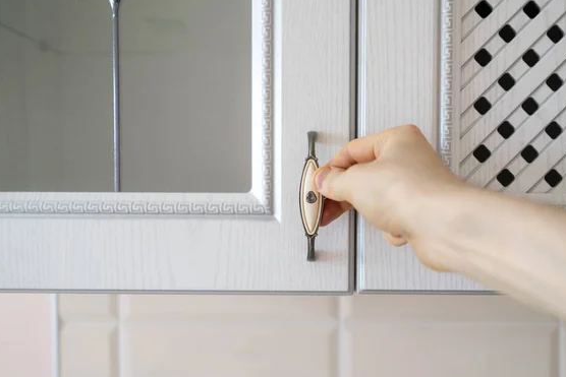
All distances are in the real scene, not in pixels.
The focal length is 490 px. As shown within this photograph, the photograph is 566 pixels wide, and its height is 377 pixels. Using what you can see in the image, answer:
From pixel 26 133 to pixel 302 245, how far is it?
30cm

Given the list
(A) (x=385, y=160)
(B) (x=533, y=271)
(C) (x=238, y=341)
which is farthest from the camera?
(C) (x=238, y=341)

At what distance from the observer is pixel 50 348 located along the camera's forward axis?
76cm

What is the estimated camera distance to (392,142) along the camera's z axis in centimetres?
42

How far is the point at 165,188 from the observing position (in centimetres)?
47

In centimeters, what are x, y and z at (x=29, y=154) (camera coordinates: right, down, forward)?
(-25, -3, 48)

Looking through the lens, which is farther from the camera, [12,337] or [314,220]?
[12,337]

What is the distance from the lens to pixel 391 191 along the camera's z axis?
15.8 inches

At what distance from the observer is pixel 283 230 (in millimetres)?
455

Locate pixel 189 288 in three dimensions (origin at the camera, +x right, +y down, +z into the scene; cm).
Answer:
(-9, 9, 46)

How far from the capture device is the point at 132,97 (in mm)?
486

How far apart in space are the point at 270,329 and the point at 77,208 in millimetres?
389

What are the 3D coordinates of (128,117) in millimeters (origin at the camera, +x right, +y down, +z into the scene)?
(-154, -71, 487)

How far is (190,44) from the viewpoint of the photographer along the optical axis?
487 millimetres

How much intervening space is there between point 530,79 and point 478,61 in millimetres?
50

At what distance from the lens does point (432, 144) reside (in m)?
0.45

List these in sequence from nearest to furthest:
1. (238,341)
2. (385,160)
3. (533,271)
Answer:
(533,271), (385,160), (238,341)

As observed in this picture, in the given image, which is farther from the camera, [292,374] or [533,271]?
[292,374]

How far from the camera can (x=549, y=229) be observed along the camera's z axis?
32 cm

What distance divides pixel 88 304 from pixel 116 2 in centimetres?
47

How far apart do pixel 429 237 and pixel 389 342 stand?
0.42 metres

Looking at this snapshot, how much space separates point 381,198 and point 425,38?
6.3 inches

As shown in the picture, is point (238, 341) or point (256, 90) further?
point (238, 341)
